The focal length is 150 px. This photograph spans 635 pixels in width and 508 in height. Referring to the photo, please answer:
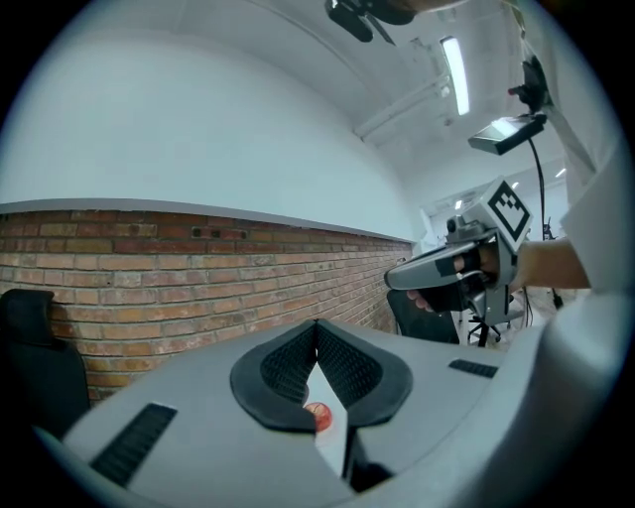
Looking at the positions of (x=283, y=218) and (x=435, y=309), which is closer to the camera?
(x=435, y=309)

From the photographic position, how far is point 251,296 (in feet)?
1.975

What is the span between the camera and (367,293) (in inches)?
47.67

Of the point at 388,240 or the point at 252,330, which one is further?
the point at 388,240

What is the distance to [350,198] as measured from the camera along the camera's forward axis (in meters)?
1.053

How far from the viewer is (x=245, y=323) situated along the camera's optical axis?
556 mm

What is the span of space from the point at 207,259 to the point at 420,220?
3267mm

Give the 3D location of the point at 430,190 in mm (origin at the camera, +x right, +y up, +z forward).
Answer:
(2251, 1199, 2419)

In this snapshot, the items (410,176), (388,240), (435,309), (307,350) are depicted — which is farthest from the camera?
(410,176)

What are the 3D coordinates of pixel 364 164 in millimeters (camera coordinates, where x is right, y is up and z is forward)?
(531, 955, 1457)

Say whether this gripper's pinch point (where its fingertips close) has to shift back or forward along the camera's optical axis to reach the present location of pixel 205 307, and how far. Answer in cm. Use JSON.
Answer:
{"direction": "forward", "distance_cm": 36.2}

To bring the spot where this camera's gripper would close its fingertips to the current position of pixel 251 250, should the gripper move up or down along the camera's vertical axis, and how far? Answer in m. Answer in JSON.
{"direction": "up", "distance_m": 0.059}

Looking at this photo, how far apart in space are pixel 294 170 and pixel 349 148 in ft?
3.113

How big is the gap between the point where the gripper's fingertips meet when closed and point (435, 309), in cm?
16.8

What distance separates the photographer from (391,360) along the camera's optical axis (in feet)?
0.182

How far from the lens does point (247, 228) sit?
0.647m

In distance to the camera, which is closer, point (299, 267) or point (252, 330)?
point (252, 330)

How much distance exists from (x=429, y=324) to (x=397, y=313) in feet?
0.836

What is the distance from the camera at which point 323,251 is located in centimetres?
95.1

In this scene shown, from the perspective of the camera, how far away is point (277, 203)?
0.610m

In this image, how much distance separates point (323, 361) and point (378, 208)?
1.532 m

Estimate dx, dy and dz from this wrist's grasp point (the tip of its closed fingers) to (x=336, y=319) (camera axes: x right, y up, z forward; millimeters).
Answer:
(126, -383, 792)

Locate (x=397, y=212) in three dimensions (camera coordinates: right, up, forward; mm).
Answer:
(1125, 538, 1889)

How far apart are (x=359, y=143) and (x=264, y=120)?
4.522 ft

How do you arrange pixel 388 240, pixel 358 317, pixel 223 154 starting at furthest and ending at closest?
pixel 388 240 > pixel 358 317 > pixel 223 154

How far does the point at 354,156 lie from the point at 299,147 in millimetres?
803

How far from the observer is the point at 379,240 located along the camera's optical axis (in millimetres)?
1589
